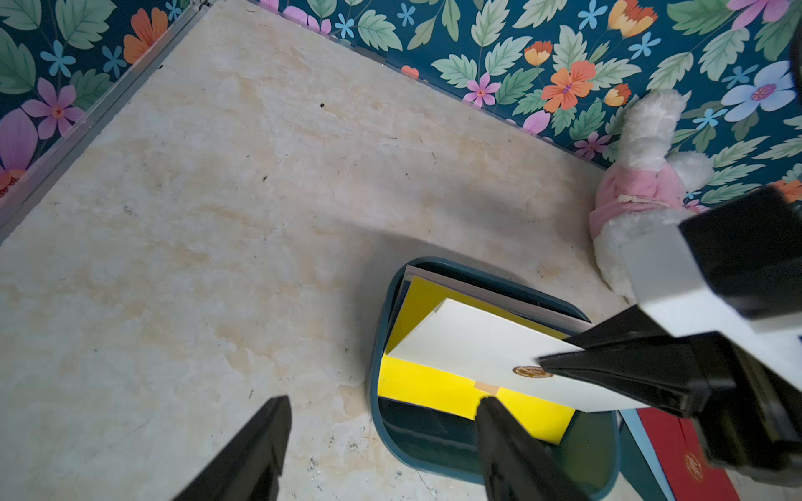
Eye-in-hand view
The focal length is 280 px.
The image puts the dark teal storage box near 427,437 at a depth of 10 in.
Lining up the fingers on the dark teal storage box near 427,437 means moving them 1 in to the right and 7 in down.
